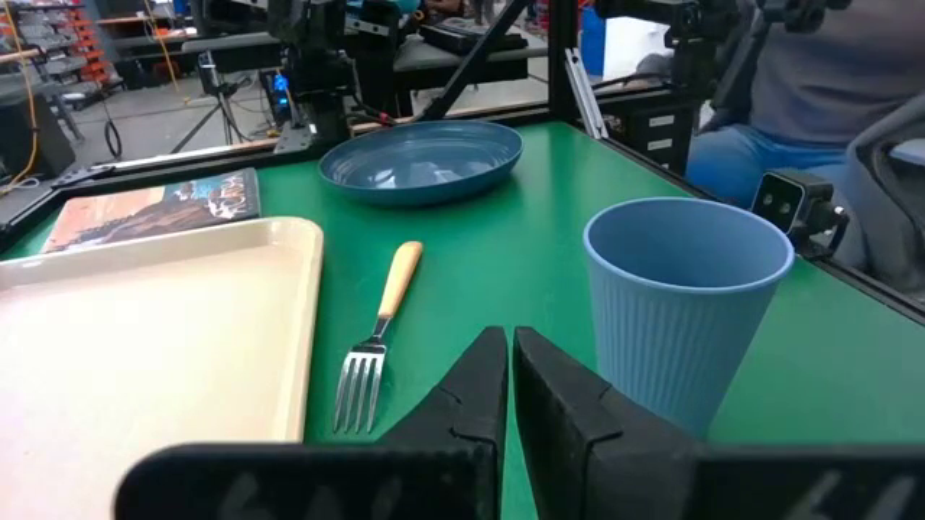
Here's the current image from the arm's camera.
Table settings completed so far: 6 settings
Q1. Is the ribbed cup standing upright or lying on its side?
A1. The ribbed cup is standing upright.

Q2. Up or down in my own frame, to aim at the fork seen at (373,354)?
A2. down

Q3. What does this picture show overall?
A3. A black gripper reaches over a green table holding a cream tray, a fork, a blue cup, a blue plate and a flat item with a printed cover, with a cluttered workspace behind.

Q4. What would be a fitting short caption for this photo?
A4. Robot gripper over a tabletop with tableware

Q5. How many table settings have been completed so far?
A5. So far, 6 settings have been completed.

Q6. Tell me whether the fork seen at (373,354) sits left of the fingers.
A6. Yep

